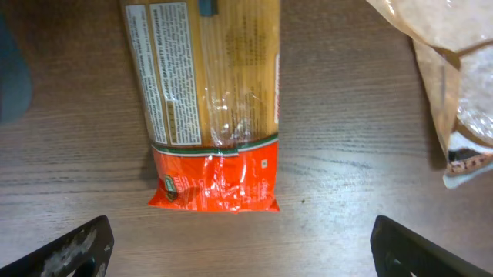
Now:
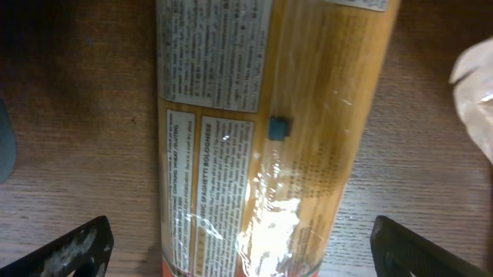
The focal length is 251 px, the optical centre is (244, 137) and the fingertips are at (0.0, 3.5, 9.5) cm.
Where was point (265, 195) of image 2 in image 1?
[209, 65]
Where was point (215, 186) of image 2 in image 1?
[170, 61]
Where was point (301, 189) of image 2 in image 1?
[237, 58]
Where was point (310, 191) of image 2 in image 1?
[245, 59]
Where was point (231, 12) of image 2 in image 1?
out of view
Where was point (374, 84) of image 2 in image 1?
out of view
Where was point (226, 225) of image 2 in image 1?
[185, 93]
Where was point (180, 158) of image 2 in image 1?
[142, 44]
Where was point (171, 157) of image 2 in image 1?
[136, 45]
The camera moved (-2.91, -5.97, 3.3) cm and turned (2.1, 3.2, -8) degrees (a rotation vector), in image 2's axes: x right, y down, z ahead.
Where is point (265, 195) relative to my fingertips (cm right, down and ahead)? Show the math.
In image 1: (209, 65)
Lens distortion: small
Corrected for the turn = (209, 65) rotated by (-2.1, -3.2, 8) degrees = (205, 69)
Shift in y = 69 - 195 = -126 px
Pixels from centre = 69 - 137 = -68 px
Depth = (focal length × move down - pixels from centre × move ahead) / shift = (251 × (-5.97) - (-68) × 3.3) / (-126) = (-1498.47 - (-224.4)) / (-126) = -1274.07 / (-126) = 10.1 cm
Right of the camera = (x - centre x) × depth / focal length = (265 - 244) × 10.1 / 251 = 0.8 cm
Down from the camera = (y - centre y) × depth / focal length = (195 - 137) × 10.1 / 251 = 2.3 cm
Offset = (right, down, depth) - fingertips = (0.8, 2.3, 10.1) - (0.0, 3.5, 9.5) = (0.8, -1.2, 0.6) cm
Is that point where the fingertips would close? maybe
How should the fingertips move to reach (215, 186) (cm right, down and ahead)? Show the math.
In image 1: (170, 61)
Lens distortion: small
Corrected for the turn = (170, 61) rotated by (-2.1, -3.2, 8) degrees = (166, 59)
Shift in y = 59 - 186 = -127 px
Pixels from centre = 59 - 137 = -78 px
Depth = (focal length × move down - pixels from centre × move ahead) / shift = (251 × (-5.97) - (-78) × 3.3) / (-127) = (-1498.47 - (-257.4)) / (-127) = -1241.07 / (-127) = 9.8 cm
Right of the camera = (x - centre x) × depth / focal length = (215 - 244) × 9.8 / 251 = -1.1 cm
Down from the camera = (y - centre y) × depth / focal length = (186 - 137) × 9.8 / 251 = 1.9 cm
Offset = (right, down, depth) - fingertips = (-1.1, 1.9, 9.8) - (0.0, 3.5, 9.5) = (-1.1, -1.6, 0.3) cm
Is that point where the fingertips would close? maybe
